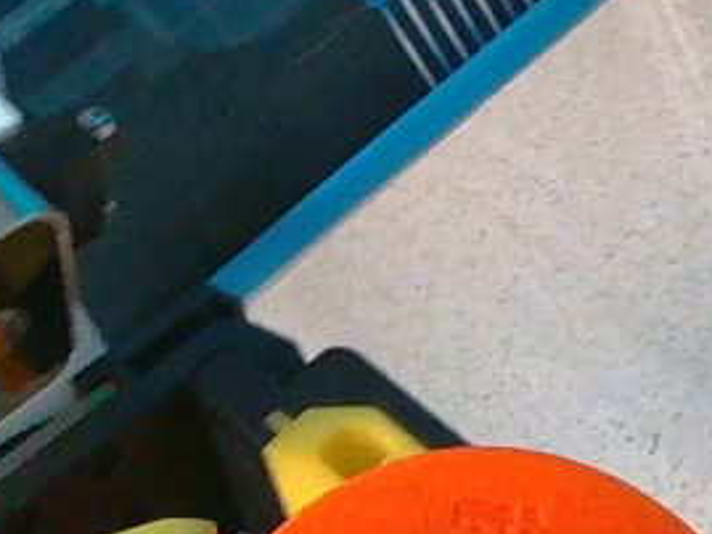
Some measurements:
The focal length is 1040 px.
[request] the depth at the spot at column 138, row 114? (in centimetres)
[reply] about 76.5 centimetres
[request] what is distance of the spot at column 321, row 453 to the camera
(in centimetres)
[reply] about 17.7 centimetres
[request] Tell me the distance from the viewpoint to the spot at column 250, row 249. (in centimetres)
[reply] about 82.8 centimetres
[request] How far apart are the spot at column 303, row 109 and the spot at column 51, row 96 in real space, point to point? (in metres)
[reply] about 0.186 metres
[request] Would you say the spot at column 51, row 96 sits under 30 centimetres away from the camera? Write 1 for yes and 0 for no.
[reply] 0
